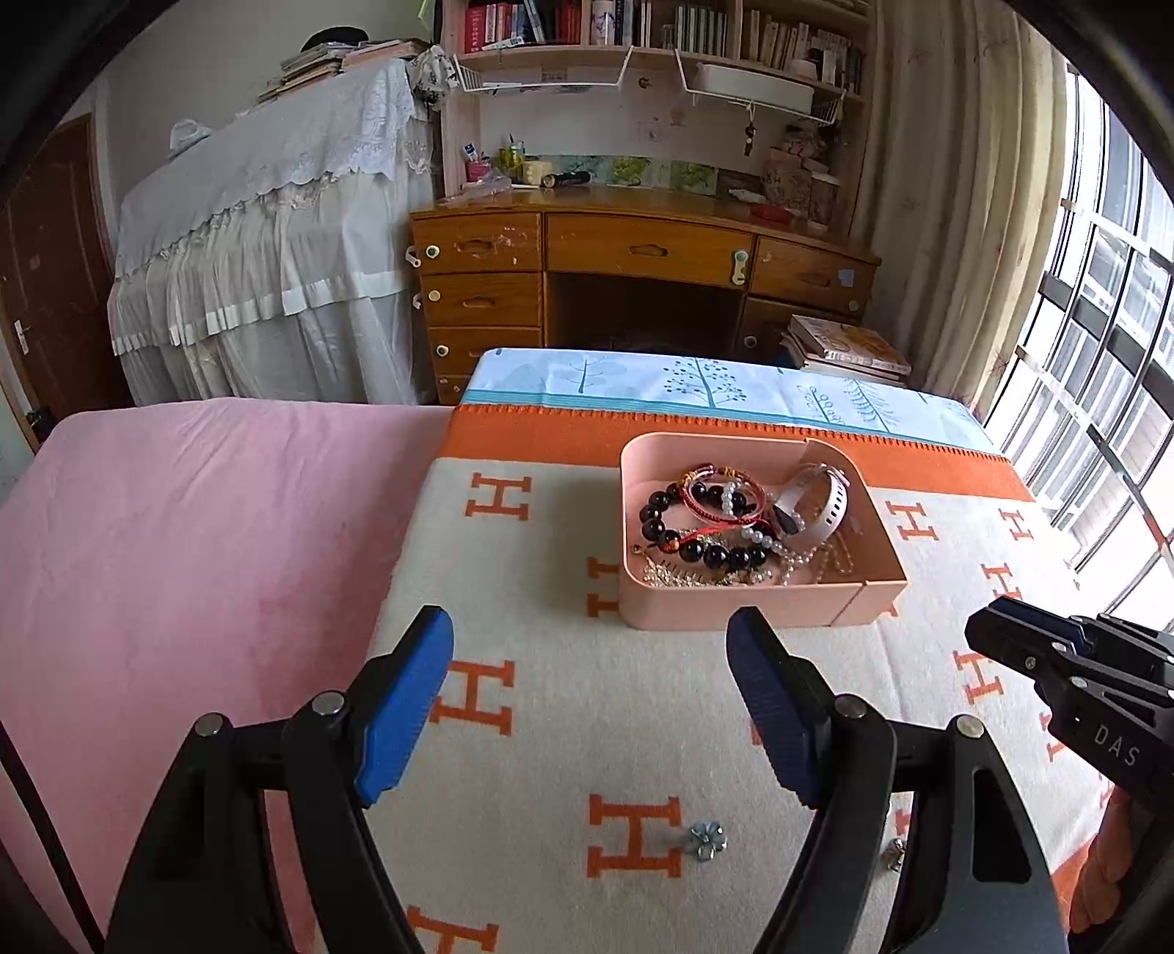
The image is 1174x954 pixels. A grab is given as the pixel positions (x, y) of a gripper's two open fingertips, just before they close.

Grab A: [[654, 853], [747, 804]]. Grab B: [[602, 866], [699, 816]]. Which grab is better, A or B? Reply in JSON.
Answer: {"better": "A", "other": "finger_hits_object"}

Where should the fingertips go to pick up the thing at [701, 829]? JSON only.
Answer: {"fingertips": [[655, 842], [749, 821]]}

